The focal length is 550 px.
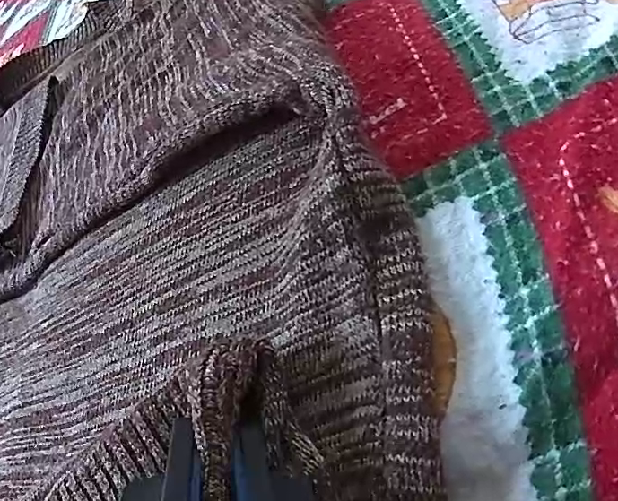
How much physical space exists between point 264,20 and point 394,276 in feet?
0.386

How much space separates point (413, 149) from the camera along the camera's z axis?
14.1cm

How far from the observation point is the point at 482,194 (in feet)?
0.409

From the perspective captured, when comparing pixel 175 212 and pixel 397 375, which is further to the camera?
pixel 175 212

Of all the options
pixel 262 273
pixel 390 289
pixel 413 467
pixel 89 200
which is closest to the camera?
pixel 413 467

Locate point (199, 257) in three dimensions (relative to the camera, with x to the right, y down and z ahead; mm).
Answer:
(-32, 2, 159)

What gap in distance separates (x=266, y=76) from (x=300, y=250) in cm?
7.0

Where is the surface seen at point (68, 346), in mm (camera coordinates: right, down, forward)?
(-84, 33, 179)

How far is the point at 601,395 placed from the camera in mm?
92

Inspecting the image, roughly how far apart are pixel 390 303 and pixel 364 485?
38 millimetres

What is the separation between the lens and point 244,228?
153 mm

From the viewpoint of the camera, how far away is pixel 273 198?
15.4 centimetres

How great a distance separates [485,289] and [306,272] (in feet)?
0.137

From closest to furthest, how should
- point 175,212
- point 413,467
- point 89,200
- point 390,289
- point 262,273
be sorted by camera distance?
1. point 413,467
2. point 390,289
3. point 262,273
4. point 175,212
5. point 89,200

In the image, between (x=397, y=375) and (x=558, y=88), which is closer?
(x=397, y=375)

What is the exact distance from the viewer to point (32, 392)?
17.8 centimetres

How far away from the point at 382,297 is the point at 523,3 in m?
0.104

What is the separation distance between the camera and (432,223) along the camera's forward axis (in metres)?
0.128

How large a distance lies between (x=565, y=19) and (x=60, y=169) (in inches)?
8.81

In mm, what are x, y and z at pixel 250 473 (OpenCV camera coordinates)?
(-9, 39, 90)

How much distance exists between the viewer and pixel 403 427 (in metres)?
0.100

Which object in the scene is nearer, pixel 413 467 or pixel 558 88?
pixel 413 467

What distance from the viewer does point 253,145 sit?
0.171 meters
